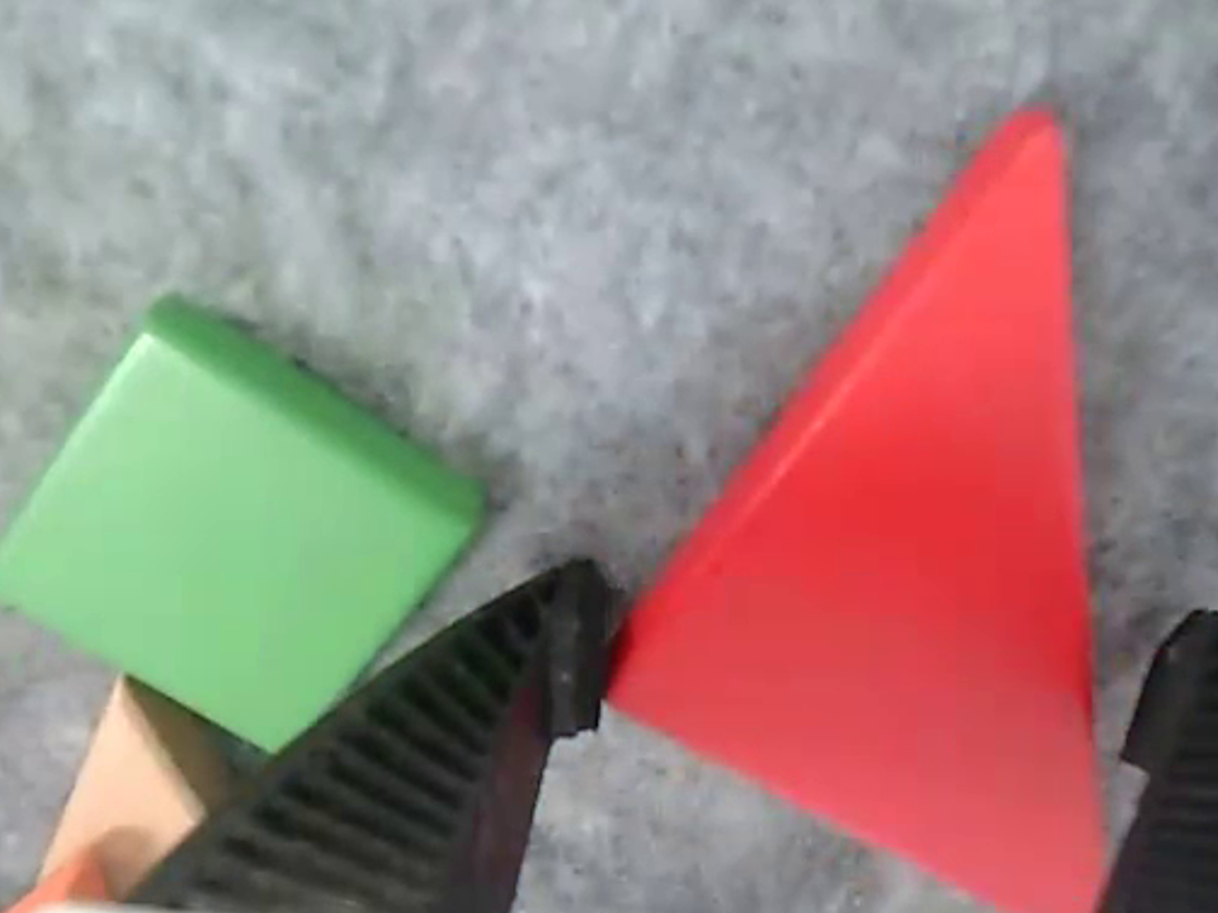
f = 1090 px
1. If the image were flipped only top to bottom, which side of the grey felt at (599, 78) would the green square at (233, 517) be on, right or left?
Left
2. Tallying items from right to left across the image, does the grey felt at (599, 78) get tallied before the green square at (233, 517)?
Yes
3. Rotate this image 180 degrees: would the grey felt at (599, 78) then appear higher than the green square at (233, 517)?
No
